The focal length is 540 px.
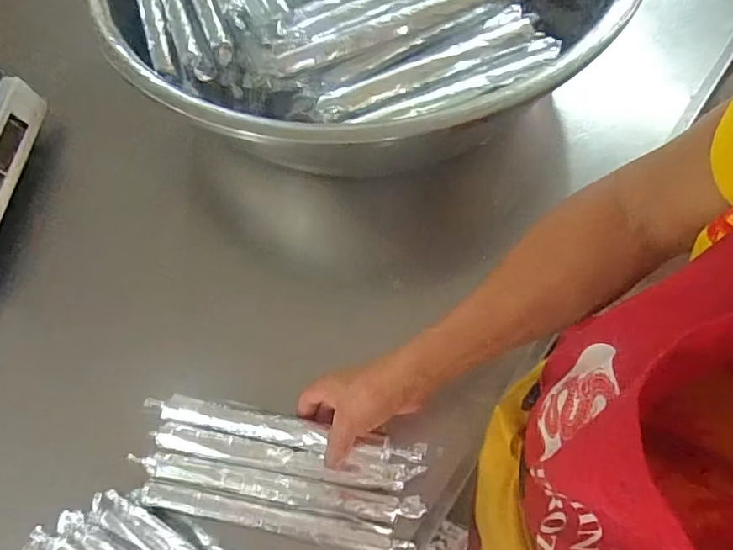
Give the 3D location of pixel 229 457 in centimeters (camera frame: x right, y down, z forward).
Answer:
(-14.0, 18.8, 55.3)

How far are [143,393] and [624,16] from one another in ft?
2.767

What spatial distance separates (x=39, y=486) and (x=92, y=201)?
0.428m

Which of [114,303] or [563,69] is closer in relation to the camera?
[563,69]

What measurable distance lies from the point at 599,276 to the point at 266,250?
1.871 feet

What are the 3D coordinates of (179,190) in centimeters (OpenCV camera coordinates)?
(-27.9, -12.6, 80.4)

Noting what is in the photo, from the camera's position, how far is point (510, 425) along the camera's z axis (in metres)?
0.475

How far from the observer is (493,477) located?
487 millimetres

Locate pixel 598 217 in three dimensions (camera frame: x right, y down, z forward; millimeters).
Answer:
(171, -43, 399)

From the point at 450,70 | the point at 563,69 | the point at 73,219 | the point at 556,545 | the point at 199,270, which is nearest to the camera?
the point at 556,545

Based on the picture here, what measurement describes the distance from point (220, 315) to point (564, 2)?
74.4 centimetres

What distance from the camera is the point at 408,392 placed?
467 millimetres

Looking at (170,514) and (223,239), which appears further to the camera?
(223,239)

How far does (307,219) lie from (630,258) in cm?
52.8

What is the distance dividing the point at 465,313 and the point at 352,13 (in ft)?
1.242

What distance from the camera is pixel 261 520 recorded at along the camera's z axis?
528 mm

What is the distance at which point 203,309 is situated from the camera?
0.900m

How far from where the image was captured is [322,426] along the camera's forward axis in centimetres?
54.6

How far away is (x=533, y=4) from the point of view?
2.721ft

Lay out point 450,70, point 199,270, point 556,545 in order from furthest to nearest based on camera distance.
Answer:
point 199,270 > point 450,70 > point 556,545

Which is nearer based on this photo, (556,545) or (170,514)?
(556,545)

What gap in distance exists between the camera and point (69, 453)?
822 millimetres

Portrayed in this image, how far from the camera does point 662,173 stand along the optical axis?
374 mm
